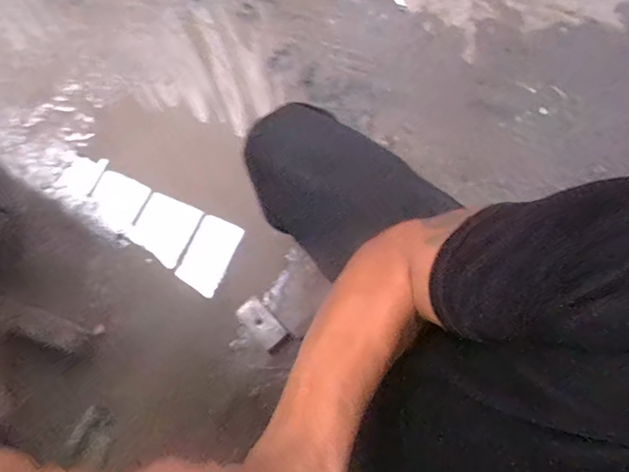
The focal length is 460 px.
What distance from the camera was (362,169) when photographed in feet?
2.027

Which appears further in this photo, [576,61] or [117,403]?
[576,61]

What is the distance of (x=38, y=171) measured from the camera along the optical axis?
90.1 cm

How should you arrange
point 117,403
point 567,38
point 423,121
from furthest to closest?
point 567,38 → point 423,121 → point 117,403

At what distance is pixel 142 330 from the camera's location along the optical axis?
2.777ft

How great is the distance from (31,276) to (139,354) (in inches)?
8.88

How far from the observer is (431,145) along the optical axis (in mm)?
916

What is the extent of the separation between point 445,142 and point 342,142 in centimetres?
37.8

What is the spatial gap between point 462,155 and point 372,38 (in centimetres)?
31.2

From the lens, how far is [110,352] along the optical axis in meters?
0.813

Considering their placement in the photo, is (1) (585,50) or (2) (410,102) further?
(1) (585,50)

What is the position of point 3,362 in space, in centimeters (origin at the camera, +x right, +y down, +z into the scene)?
(-48.9, 20.0, 71.8)

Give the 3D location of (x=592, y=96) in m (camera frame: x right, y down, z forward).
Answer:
(0.609, -0.307, 0.999)

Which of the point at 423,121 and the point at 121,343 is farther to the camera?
the point at 423,121

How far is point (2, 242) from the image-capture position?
0.754 metres

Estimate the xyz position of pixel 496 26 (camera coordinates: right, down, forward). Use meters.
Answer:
(0.401, -0.463, 1.006)

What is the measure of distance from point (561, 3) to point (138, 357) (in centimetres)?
117.2

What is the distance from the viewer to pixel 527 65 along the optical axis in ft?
3.246

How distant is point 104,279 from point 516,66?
942 millimetres

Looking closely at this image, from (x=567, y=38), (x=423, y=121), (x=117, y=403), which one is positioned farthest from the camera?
(x=567, y=38)

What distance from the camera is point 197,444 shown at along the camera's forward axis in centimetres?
80.5

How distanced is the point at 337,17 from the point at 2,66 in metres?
0.714

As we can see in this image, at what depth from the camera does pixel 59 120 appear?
0.919 metres
